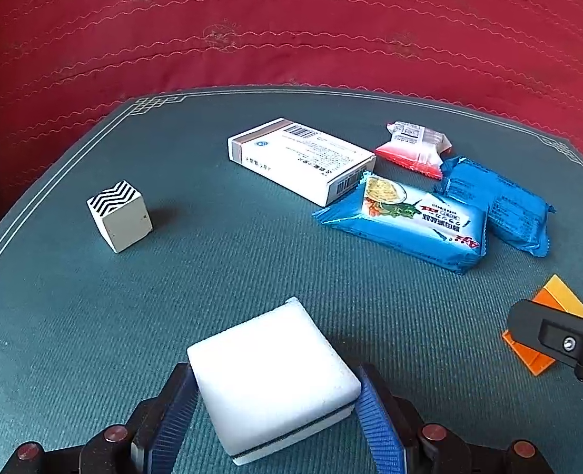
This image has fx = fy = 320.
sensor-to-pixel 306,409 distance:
9.2 cm
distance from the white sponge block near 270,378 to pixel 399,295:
9.4 cm
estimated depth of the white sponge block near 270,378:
10.1 cm
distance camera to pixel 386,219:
18.1 cm
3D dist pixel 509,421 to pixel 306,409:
10.5 cm
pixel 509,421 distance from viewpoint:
10.9 cm
